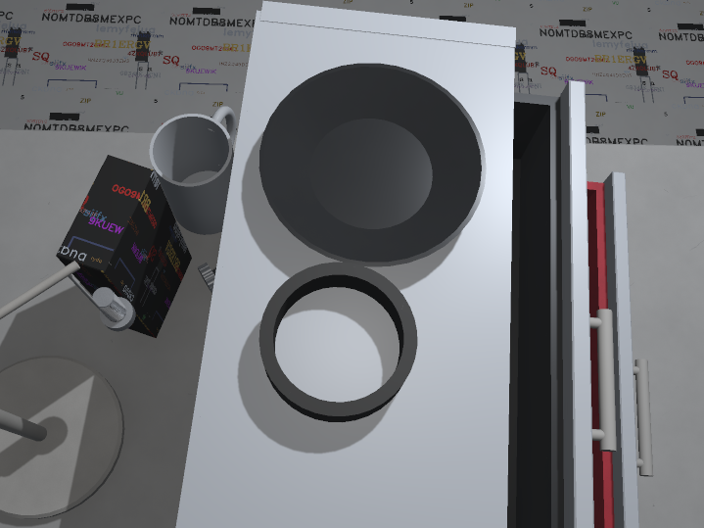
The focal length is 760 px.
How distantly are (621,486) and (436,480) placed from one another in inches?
9.02

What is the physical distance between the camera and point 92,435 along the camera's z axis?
69.0cm

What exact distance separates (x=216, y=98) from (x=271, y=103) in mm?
1083

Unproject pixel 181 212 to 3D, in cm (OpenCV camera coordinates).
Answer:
(-16.5, -5.0, 73.2)

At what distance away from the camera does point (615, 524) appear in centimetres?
59.4

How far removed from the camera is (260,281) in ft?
1.549

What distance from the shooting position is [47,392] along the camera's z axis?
70.1 centimetres

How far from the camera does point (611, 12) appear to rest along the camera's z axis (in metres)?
1.675

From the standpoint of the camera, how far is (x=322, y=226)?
1.557 feet

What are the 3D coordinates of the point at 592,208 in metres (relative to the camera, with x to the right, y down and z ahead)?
(0.223, -0.052, 0.700)

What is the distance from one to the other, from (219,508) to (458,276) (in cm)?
20.0

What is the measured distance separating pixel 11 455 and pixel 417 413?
16.71 inches

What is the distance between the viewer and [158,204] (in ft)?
2.024

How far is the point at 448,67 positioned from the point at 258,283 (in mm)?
206

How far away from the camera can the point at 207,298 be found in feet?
2.473

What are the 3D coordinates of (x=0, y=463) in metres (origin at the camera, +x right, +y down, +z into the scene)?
(-0.315, 0.179, 0.677)

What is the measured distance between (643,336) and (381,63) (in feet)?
1.373

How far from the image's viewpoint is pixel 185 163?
76.7 cm
